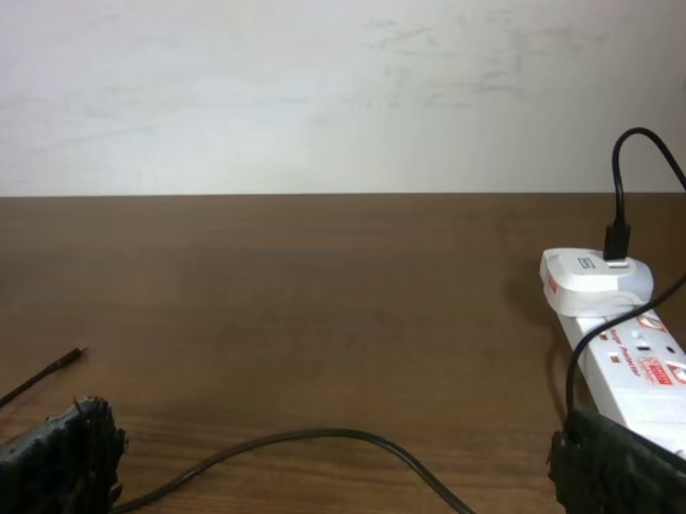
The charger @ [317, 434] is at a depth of 0.30 meters.
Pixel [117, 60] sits 0.57 meters from the camera.
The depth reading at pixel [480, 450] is 0.28 meters.
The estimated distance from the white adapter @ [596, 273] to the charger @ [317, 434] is 0.23 meters.
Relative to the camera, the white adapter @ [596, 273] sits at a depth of 0.33 meters.
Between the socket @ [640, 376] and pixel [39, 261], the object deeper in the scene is pixel [39, 261].
